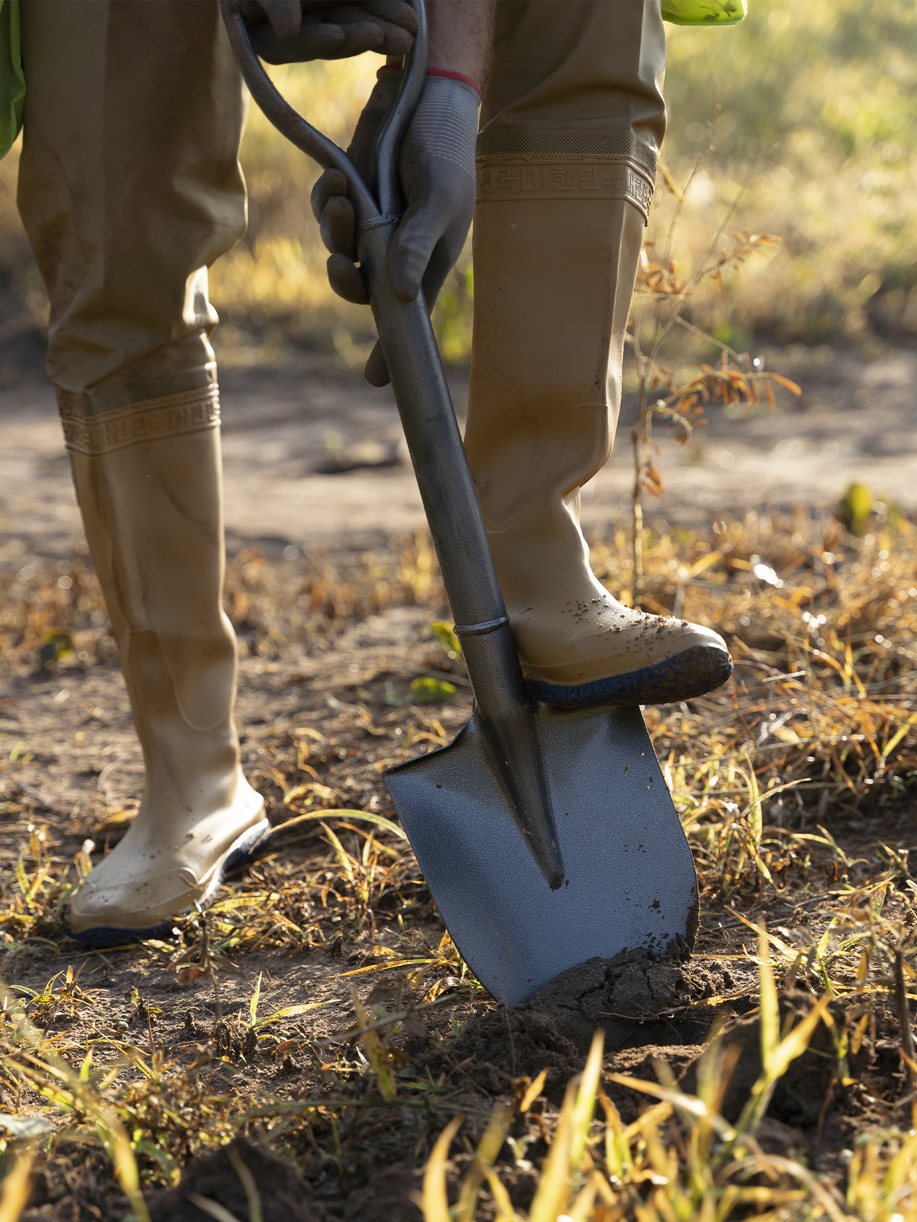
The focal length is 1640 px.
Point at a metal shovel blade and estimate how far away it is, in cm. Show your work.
Pixel: (593, 849)
Edges: (405, 830), (693, 866)
Size in the image = sqrt((693 - 405)**2 + (866 - 830)**2) = 290 px
Real size ~ 20.7 cm
Distance = focal length * real size / size in the image = 1640 * 20.7 / 290 = 117.1 cm
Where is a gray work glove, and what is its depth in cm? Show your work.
Pixel: (419, 188)
Edges: (368, 379), (441, 78)
Size in the image = sqrt((441 - 368)**2 + (379 - 78)**2) = 310 px
Real size ~ 21.5 cm
Distance = focal length * real size / size in the image = 1640 * 21.5 / 310 = 113.7 cm
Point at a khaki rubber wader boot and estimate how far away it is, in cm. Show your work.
Pixel: (164, 657)
Edges: (159, 398), (169, 926)
Size in the image = sqrt((169 - 159)**2 + (926 - 398)**2) = 528 px
Real size ~ 43.7 cm
Distance = focal length * real size / size in the image = 1640 * 43.7 / 528 = 135.7 cm
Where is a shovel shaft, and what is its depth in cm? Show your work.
Pixel: (461, 555)
Edges: (373, 227), (554, 882)
Size in the image = sqrt((554 - 373)**2 + (882 - 227)**2) = 680 px
Real size ~ 48.7 cm
Distance = focal length * real size / size in the image = 1640 * 48.7 / 680 = 117.5 cm
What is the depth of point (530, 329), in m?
1.22
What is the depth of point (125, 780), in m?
1.64
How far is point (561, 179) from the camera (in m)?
1.20
